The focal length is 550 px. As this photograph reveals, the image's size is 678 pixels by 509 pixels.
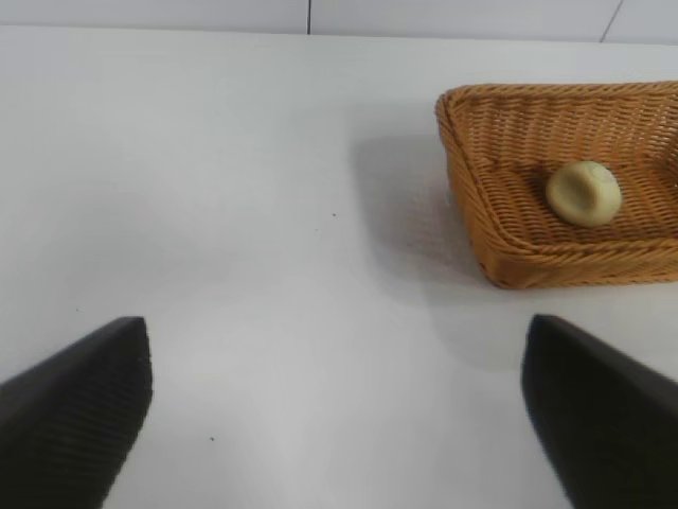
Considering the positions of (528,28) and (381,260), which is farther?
(528,28)

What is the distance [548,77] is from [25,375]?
0.69m

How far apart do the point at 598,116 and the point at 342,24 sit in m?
0.33

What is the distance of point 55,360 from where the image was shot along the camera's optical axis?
3.75 inches

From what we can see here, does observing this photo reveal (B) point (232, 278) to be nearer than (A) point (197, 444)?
No

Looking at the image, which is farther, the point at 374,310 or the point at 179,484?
the point at 374,310

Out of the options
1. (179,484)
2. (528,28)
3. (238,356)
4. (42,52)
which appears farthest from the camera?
(528,28)

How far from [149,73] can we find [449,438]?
488 mm

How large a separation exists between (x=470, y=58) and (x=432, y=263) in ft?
1.09

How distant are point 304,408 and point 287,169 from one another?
238 millimetres

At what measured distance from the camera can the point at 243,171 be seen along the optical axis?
0.52 metres

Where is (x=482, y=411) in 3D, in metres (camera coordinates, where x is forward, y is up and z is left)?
(0.396, -0.126, -0.102)

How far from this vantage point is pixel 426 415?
1.284ft

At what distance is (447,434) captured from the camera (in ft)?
1.26

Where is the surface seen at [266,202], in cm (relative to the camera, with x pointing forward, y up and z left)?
(50.0, 3.4, 7.1)

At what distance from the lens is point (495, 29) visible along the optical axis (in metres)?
0.71

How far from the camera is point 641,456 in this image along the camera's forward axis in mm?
81

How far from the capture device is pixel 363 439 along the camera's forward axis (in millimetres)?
378

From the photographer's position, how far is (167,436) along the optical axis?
0.37 metres

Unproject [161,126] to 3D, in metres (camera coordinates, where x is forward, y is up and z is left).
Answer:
(0.552, 0.114, 0.185)

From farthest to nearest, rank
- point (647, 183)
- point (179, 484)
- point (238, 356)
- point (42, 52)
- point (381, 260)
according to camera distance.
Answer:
point (42, 52), point (647, 183), point (381, 260), point (238, 356), point (179, 484)

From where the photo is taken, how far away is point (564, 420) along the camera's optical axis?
0.346 feet

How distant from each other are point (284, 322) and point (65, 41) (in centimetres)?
44.9
